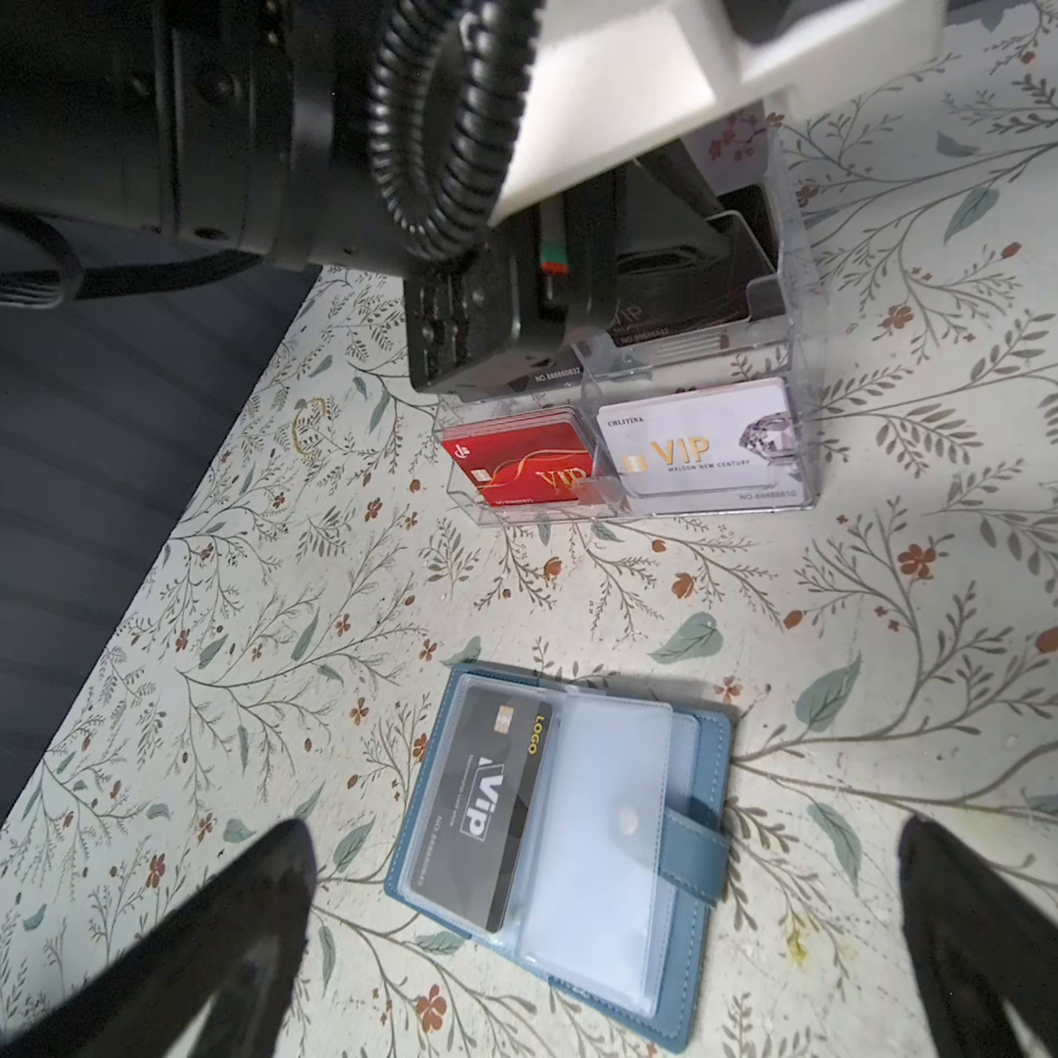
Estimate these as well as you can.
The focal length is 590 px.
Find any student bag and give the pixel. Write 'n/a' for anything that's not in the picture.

n/a

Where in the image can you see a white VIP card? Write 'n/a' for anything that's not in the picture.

column 700, row 438

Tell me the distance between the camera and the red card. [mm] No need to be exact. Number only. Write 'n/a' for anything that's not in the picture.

307

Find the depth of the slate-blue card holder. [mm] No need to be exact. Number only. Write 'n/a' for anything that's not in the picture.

226

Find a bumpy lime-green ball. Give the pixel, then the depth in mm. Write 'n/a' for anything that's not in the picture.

n/a

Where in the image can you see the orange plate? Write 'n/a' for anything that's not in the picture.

n/a

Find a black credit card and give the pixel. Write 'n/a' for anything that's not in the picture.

column 481, row 805

